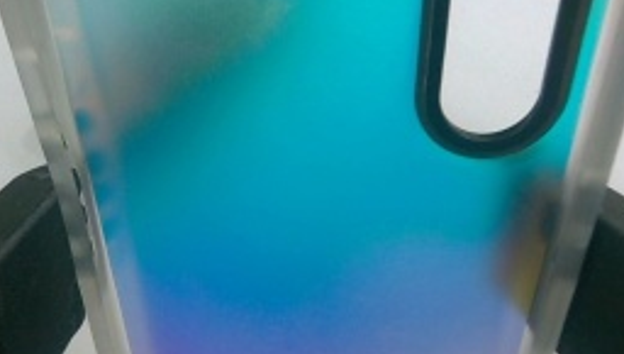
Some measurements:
Input: Say the depth of the point at (517,238). Reply in plain English.
Output: Looks like 7.5 cm.
Input: How far off is the point at (205,167) from whoever took this picture? Reply in plain English.
Output: Estimated at 7.0 cm.
Input: What's the camera's distance to the point at (154,79)? Reply in plain English.
Output: Estimated at 6.5 cm.
Input: Give me the range from the camera to the point at (208,328). Reply in plain English.
Output: Close to 8.0 cm.
Input: At what distance from the camera does the point at (110,281) appear? Reply in plain English.
Output: It's about 7.7 cm away.
Input: Report the point-to-point distance between the point at (208,328) and the point at (517,238). Reply in plain English.
Output: Roughly 4.7 cm.
